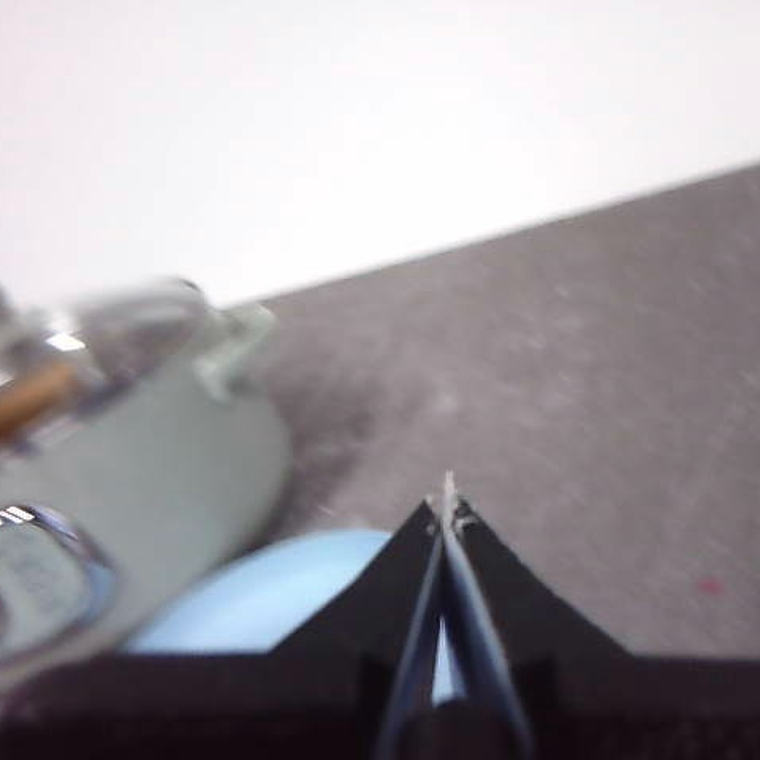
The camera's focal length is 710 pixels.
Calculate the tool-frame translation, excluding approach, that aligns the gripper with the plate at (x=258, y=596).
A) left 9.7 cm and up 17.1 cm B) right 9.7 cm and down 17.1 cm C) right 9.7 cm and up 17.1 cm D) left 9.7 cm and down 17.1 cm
D
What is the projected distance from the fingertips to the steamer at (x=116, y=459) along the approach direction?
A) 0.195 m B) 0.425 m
A
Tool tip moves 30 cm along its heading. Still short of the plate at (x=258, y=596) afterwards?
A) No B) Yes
A
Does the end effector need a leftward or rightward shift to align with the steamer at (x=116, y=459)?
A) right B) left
B
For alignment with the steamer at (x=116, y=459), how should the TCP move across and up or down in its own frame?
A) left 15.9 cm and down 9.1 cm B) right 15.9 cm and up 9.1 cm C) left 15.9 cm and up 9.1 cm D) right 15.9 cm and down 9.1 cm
A
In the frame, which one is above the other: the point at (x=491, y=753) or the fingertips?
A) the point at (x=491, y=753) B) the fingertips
B
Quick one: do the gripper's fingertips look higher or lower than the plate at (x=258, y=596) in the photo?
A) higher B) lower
A
